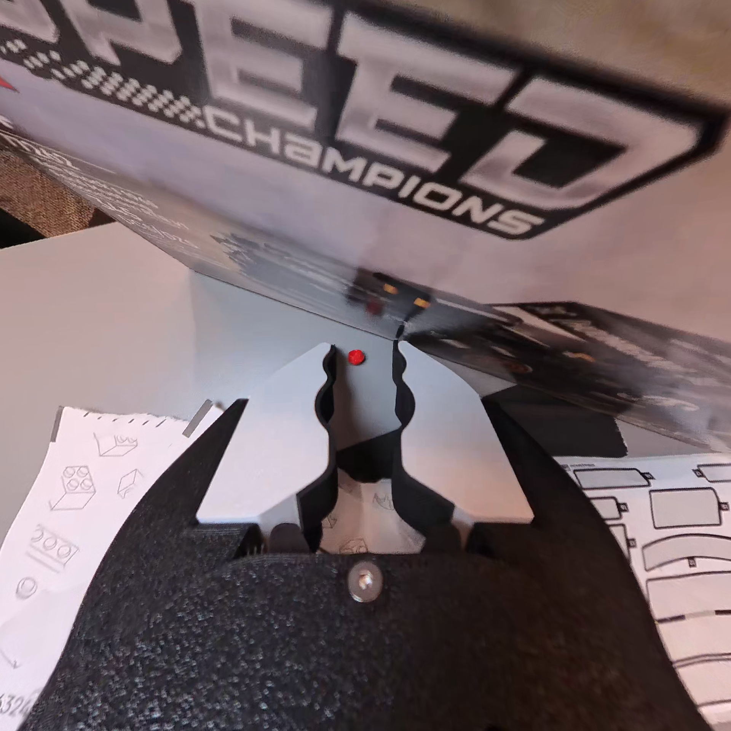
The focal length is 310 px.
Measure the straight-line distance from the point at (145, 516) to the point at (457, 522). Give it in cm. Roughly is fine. 6
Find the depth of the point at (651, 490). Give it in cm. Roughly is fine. 13
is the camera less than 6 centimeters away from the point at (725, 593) no
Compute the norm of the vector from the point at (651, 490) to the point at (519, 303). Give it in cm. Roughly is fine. 14
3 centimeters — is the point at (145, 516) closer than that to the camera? no
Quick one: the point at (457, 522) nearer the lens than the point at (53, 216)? yes
